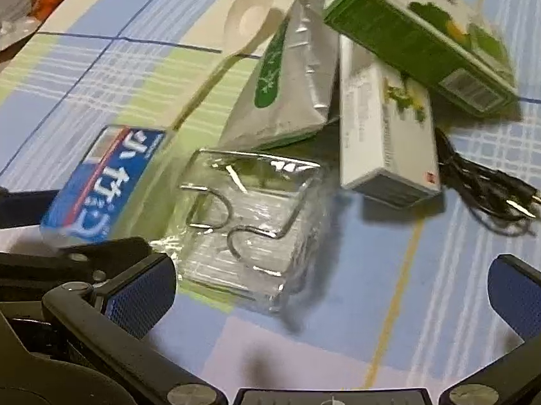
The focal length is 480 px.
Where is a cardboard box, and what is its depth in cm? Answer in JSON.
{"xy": [389, 146], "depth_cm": 20.8}
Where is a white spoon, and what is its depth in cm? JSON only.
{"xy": [249, 10], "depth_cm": 35.6}
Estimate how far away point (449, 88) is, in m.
0.247
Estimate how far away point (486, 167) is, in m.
0.244
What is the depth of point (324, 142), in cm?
25.1
